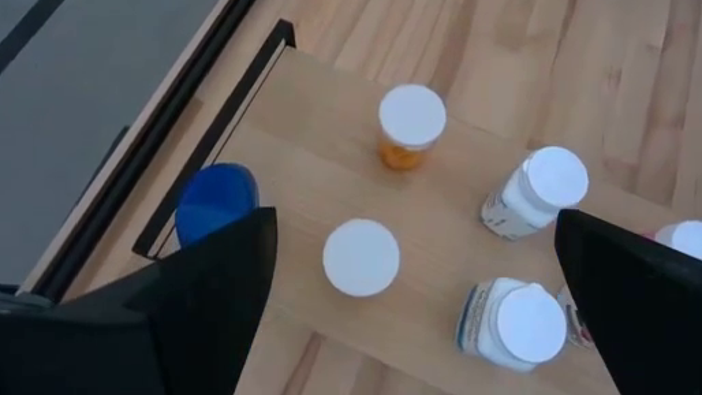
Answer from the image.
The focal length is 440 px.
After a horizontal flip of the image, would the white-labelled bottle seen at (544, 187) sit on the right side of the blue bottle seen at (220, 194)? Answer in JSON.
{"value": "no"}
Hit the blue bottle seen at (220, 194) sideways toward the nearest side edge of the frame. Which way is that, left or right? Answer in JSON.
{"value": "left"}
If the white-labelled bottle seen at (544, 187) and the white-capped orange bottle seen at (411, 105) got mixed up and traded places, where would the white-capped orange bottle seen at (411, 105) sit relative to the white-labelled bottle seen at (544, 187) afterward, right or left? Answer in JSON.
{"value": "right"}
